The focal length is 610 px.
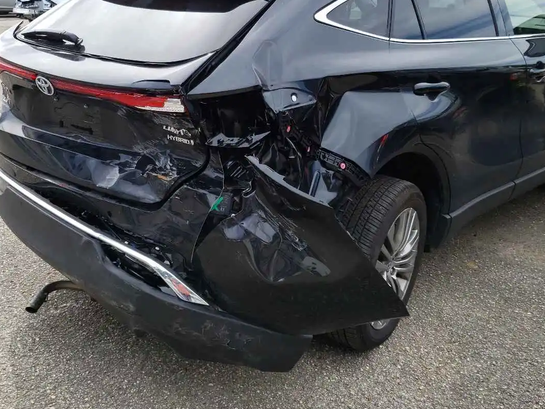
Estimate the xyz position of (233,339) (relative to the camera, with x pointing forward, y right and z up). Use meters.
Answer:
(2.27, -0.14, -0.49)

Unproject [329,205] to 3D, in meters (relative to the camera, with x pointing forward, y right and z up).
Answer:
(2.30, 0.22, 0.00)

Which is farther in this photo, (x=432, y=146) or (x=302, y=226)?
(x=432, y=146)

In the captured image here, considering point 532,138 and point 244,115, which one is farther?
point 532,138

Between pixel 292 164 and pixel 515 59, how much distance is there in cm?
183

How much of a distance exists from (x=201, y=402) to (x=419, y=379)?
96 centimetres

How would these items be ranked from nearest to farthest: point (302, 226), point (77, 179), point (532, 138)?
point (302, 226) < point (77, 179) < point (532, 138)

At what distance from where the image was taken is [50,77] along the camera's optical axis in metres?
2.43

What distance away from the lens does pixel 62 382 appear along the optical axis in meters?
2.65

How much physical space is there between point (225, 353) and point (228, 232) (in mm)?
480

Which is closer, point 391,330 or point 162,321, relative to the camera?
point 162,321

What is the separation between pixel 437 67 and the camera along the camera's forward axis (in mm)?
2813

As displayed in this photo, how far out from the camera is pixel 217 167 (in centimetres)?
217

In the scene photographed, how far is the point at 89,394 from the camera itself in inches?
102

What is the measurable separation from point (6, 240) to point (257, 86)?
8.16ft

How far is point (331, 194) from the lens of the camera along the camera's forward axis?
234 centimetres

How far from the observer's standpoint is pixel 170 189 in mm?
2265

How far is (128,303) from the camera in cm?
230

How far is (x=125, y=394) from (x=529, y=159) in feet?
8.70

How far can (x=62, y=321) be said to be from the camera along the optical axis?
3.09 metres

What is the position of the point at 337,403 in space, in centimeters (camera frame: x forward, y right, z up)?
(261, 27, -83)

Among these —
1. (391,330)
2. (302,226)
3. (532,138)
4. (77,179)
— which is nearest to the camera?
(302,226)

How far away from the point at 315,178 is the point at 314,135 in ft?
0.53
